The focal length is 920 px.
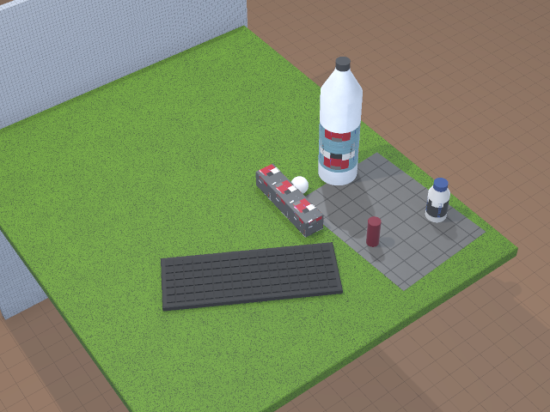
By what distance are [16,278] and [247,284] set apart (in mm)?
960

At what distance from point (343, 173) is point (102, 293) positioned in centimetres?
58.3

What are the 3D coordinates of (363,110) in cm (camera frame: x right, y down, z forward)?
(31.2, -33.6, 321.9)

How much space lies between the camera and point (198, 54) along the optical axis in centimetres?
239.2

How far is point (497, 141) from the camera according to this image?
10.160ft

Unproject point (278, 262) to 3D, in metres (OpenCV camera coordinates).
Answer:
(0.006, 0.115, 1.871)

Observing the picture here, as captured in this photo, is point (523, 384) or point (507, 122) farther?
point (507, 122)

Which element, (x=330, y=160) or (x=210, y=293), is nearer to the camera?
(x=210, y=293)

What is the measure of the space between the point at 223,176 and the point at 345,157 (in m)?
0.283

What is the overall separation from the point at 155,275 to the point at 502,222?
135.4 cm

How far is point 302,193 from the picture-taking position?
79.36 inches

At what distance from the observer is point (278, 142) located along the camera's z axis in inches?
84.58

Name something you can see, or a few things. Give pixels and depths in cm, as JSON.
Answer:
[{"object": "ball", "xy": [301, 184], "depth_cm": 200.0}]

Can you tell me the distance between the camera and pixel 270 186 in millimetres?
1986

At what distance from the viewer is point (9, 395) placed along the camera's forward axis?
242.7cm

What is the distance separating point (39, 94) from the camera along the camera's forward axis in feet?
7.236

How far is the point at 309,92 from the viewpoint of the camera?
2277 mm

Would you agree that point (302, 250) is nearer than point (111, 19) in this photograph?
Yes
